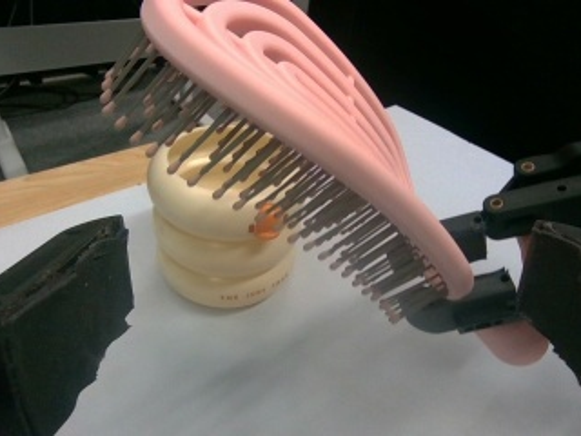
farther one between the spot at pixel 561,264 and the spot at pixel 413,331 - the spot at pixel 413,331
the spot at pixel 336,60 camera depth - 12 centimetres
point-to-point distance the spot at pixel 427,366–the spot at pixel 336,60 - 22 centimetres
